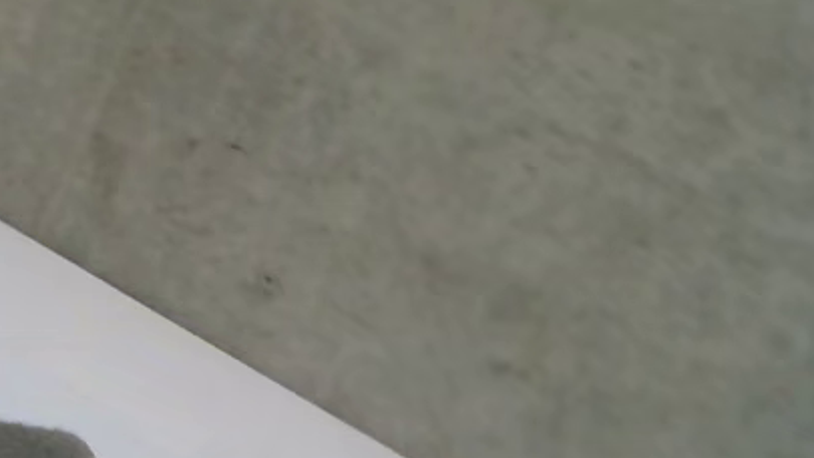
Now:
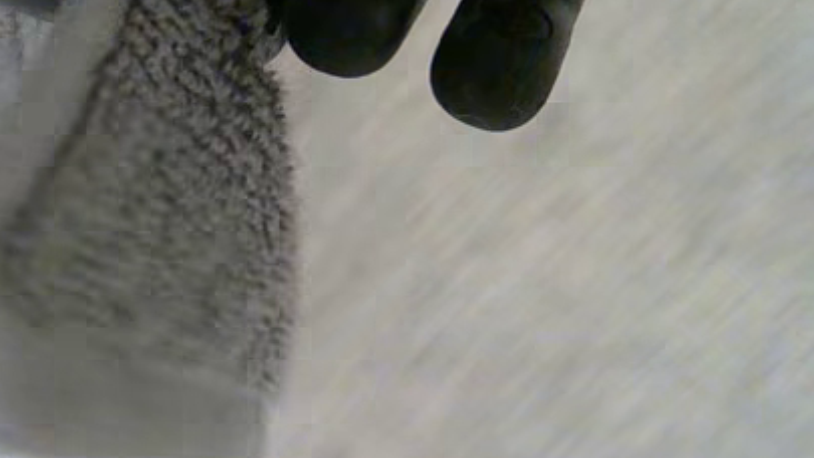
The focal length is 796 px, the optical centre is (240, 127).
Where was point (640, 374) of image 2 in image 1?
[515, 152]
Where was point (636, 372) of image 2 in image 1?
[512, 151]
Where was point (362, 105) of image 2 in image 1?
out of view
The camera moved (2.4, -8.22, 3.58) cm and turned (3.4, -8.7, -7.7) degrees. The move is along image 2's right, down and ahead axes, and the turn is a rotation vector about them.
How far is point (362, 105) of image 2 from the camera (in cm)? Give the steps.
Same point in image 1: out of view, so can't triangulate
Depth ≈ 64.3 cm
